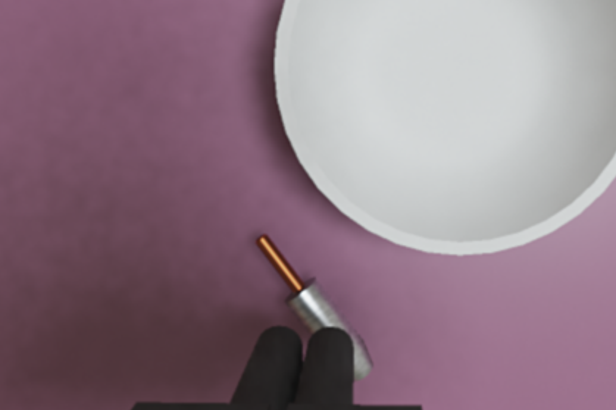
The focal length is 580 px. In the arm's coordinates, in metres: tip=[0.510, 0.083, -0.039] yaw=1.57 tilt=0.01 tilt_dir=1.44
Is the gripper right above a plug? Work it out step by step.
Plug: pixel (315, 304)
Where the gripper would land: (310, 331)
Gap right in the image ≈ 0.002 m
Gap up in the image ≈ 0.008 m
Image right, in the arm's axes = (cos(yaw), sin(yaw)) = (cos(1.57), sin(1.57)) = (0.001, 1.000)
Image up, in the arm's axes = (-sin(yaw), cos(yaw)) = (-1.000, 0.001)
Move = gap right × image right + gap up × image up = 0.002 × (0.001, 1.000) + 0.008 × (-1.000, 0.001) = (-0.008, 0.002) m
Goal = tip + move = (0.510, 0.083) + (-0.008, 0.002) = (0.502, 0.085) m
Distance to move = √((-0.008)² + 0.002²) = 0.008 m
Lined up (within 0.02 m)? 0.008 < 0.02, so yes
